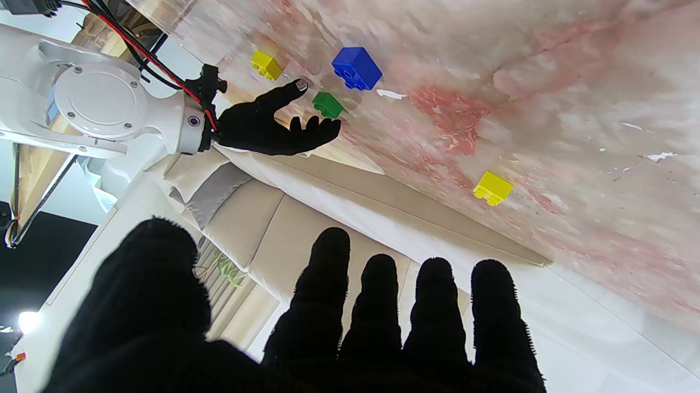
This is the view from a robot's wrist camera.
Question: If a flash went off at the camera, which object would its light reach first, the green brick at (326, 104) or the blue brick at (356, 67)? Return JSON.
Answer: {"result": "the blue brick"}

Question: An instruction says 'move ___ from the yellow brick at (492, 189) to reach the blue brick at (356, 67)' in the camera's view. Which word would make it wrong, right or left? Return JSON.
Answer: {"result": "right"}

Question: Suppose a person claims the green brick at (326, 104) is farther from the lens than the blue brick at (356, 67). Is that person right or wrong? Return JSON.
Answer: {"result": "right"}

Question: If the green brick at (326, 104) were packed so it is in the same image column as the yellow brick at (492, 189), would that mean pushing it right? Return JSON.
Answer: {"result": "yes"}

